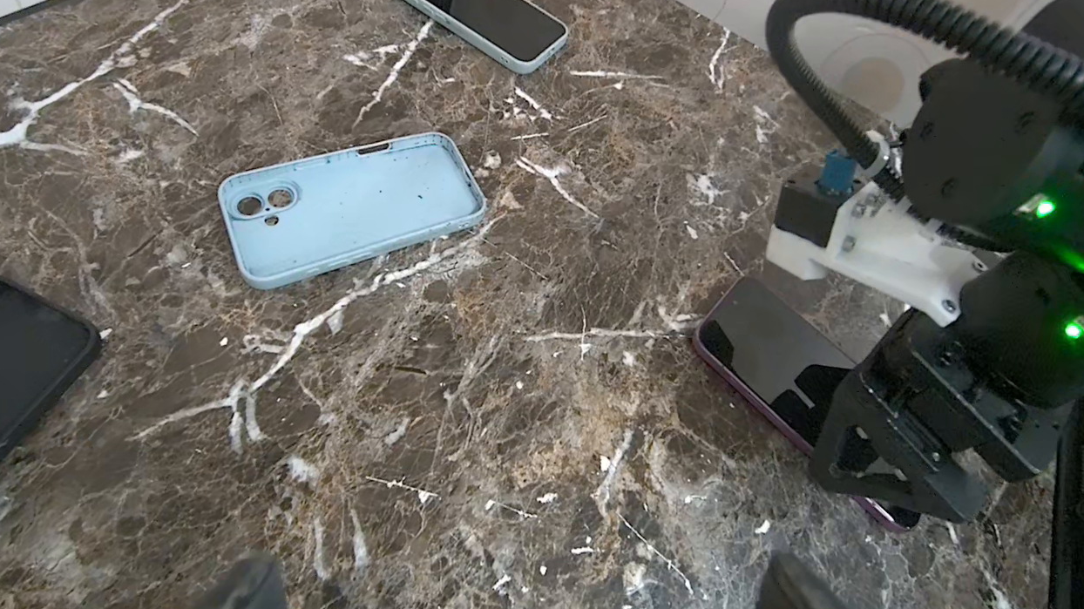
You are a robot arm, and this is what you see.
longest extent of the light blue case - 151 millimeters
